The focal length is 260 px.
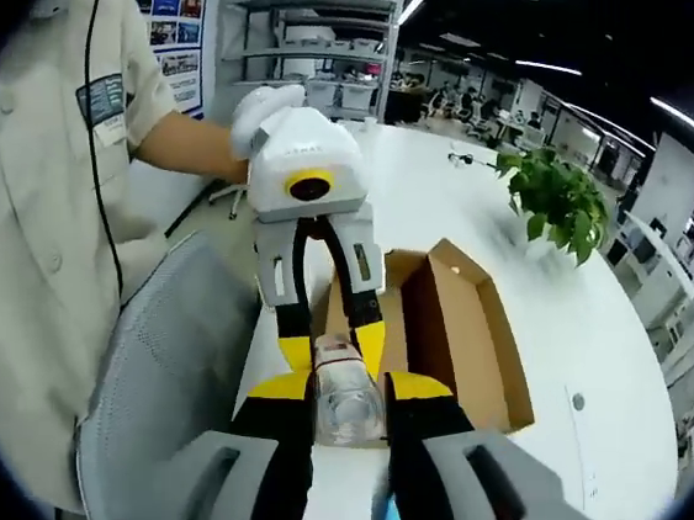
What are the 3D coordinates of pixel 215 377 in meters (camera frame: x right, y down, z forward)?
(-0.197, 0.176, 0.324)

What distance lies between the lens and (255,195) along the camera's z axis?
0.473ft

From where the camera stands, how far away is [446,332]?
1.007 ft

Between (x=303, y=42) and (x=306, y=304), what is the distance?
3509 millimetres

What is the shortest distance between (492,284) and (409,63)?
6.18 meters

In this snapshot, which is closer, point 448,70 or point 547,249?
point 547,249

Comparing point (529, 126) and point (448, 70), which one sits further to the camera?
point (448, 70)

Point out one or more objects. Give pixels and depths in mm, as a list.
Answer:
- open box (466, 332): 342 mm

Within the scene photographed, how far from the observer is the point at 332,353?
13.5 centimetres

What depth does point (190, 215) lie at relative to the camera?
72.21 inches

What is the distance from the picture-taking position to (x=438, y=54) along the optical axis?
4266 millimetres

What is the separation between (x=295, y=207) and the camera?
16.1cm

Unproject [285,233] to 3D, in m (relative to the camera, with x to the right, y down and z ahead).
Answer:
(-0.043, -0.018, 0.177)

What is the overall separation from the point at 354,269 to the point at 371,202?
56.4cm

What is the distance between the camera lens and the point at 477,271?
0.45m

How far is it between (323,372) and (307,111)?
0.14m

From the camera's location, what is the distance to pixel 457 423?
0.06m

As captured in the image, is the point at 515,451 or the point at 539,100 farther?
the point at 539,100
